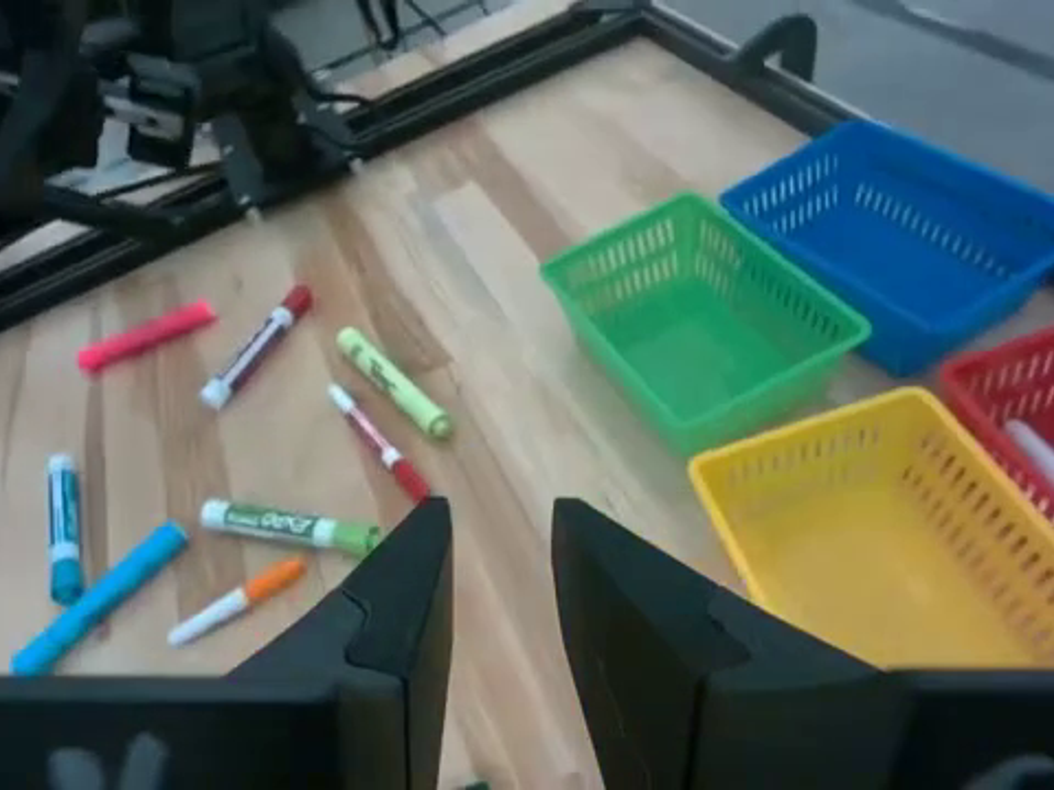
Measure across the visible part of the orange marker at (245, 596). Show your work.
True span ≈ 8.7 cm
Endpoints: (170, 644), (302, 561)
Apparent span = √((302 - 170)² + (644 - 561)²) = 156 px
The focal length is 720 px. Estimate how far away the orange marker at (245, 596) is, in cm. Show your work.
Depth = focal length × true span / apparent span = 720 × 8.7 / 156 = 40.2 cm
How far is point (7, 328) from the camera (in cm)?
67.1
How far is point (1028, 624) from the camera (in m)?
0.289
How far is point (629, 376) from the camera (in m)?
0.371
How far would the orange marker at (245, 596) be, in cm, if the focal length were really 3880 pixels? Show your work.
Depth = focal length × true span / apparent span = 3880 × 8.7 / 156 = 216.4 cm
